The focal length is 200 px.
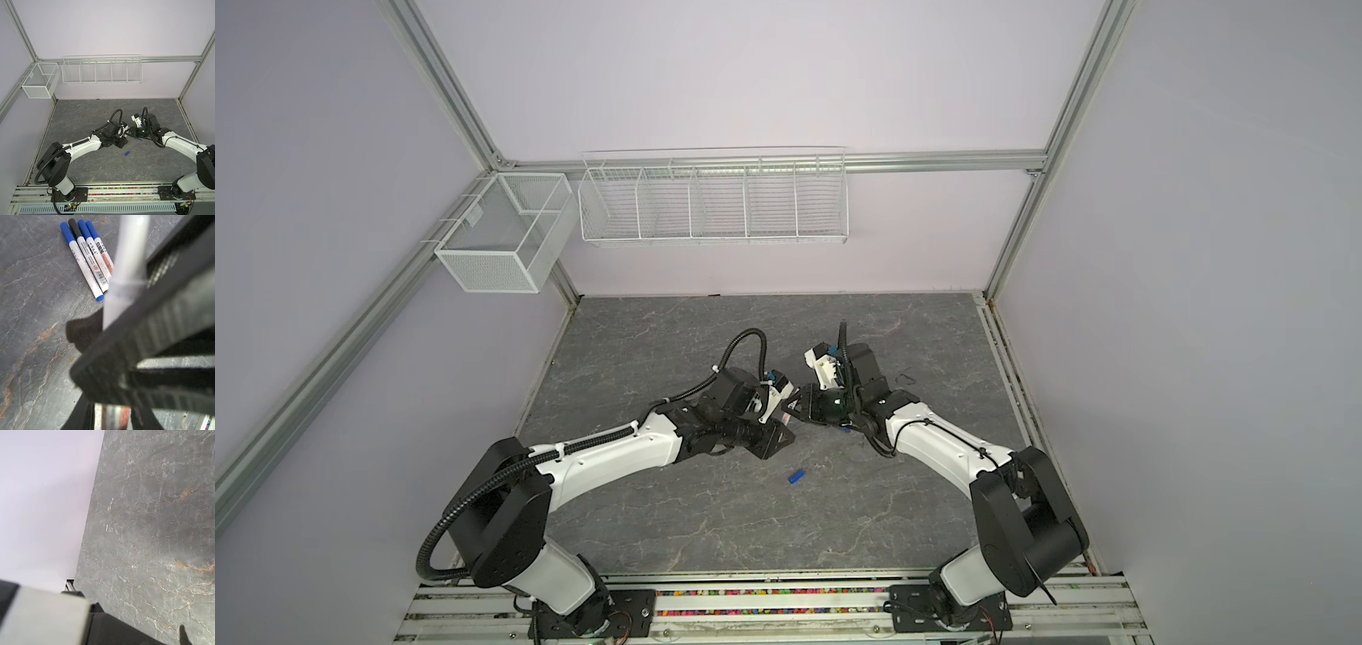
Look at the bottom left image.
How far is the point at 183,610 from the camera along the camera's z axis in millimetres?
260

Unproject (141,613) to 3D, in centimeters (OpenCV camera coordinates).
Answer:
(6.1, 12.5, 34.7)

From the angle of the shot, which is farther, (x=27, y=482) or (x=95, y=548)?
(x=27, y=482)

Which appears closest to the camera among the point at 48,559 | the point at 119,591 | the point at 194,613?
the point at 194,613

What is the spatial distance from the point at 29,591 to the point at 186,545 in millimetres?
223

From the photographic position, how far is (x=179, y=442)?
1.010ft

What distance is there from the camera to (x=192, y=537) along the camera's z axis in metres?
0.258

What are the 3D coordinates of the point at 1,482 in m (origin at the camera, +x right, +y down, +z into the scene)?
(-0.262, -0.135, 0.624)

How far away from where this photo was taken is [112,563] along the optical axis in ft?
1.559

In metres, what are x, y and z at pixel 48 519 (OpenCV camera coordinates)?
(-0.165, -0.051, 0.678)

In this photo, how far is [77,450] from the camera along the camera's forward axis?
0.644 metres

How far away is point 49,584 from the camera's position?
744 mm

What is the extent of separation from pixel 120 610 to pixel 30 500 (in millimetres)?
410

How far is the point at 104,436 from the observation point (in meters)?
0.619

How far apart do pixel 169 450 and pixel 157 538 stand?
14.4 cm

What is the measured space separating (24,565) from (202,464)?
1.983 feet

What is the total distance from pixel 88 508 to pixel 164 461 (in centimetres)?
36.7

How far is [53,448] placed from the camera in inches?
24.78

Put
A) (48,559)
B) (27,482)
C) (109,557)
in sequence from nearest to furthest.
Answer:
(109,557)
(27,482)
(48,559)

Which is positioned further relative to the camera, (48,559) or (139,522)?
(48,559)

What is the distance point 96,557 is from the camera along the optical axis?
0.561 m

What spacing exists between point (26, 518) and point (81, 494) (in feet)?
0.538

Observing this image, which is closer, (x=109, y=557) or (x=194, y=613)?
(x=194, y=613)
